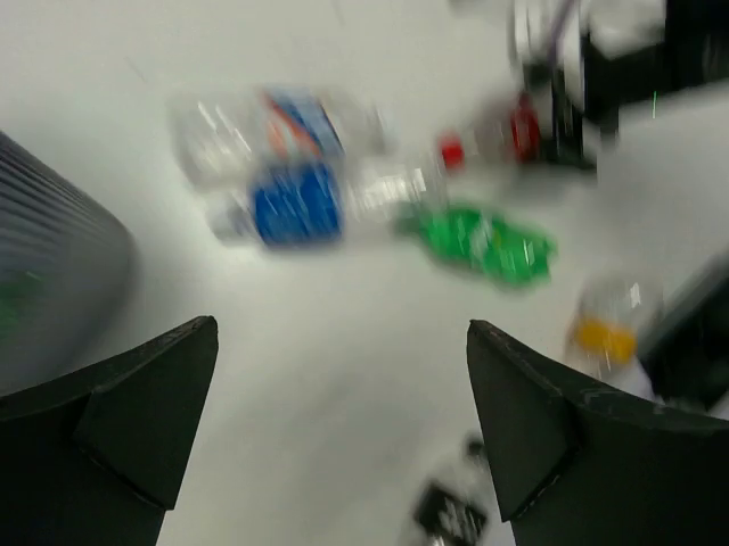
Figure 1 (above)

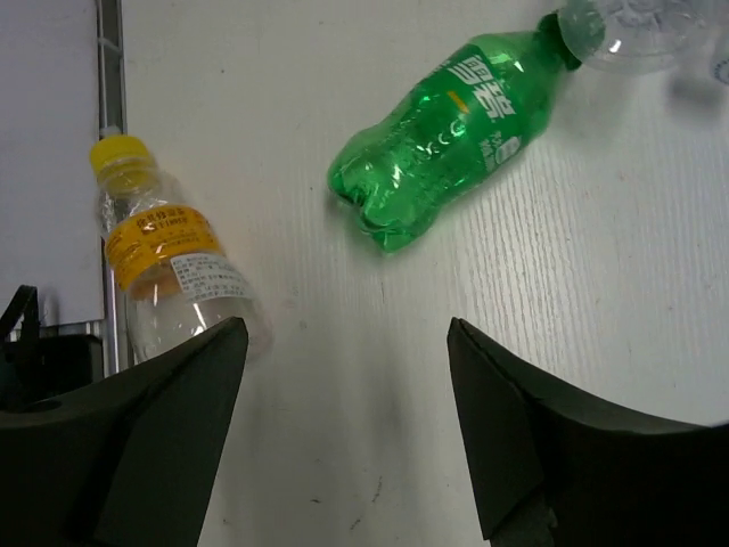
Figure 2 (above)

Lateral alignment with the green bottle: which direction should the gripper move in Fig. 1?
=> Right.
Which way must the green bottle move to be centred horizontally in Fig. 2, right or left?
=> Left.
